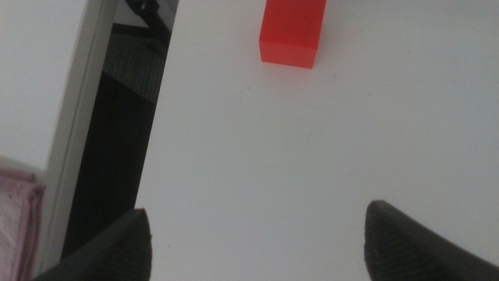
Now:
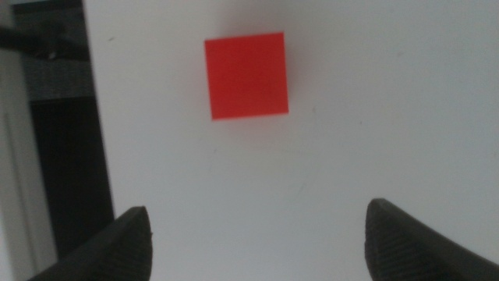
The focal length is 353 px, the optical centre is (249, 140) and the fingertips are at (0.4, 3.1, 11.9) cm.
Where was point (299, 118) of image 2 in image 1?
[321, 78]
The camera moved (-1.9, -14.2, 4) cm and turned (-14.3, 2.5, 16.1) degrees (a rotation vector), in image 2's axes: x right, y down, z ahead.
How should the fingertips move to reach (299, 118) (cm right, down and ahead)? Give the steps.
In image 1: (321, 78)
Lens distortion: small
With the camera's turn undone = (321, 78) rotated by (14.3, -2.5, -16.1) degrees = (276, -35)
Disparity in y = -35 - 118 = -153 px
Pixels from centre = -35 - 140 = -175 px
Depth = (focal length * move down - pixels from centre * move ahead) / disparity = (353 * (-14.2) - (-175) * 4) / (-153) = (-5012.6 - (-700)) / (-153) = -4312.6 / (-153) = 28.2 cm
Right of the camera = (x - centre x) * depth / focal length = (299 - 249) * 28.2 / 353 = 4.0 cm
Down from the camera = (y - centre y) * depth / focal length = (118 - 140) * 28.2 / 353 = -1.8 cm
From the fingertips = (right, down, depth) - fingertips = (4.0, -1.8, 28.2) - (0.4, 3.1, 11.9) = (3.6, -4.9, 16.3) cm
Between the fingers? no
